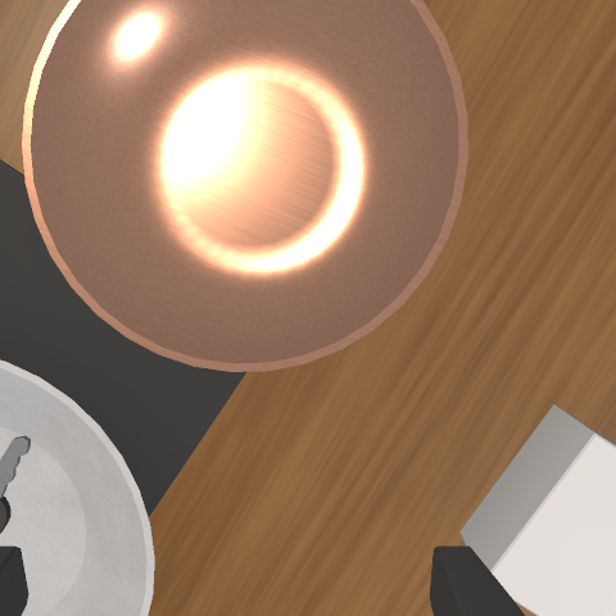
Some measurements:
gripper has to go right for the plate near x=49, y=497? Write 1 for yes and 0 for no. 0
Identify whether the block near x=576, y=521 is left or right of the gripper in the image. Right, judging by the image.
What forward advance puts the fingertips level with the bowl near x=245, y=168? Approximately 14.8 cm.
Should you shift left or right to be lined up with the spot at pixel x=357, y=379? The spot at pixel x=357, y=379? right.
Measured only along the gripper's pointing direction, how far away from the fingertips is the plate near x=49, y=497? Roughly 12.7 cm ahead of the tips.
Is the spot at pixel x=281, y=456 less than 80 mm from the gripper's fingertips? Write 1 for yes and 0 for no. 0
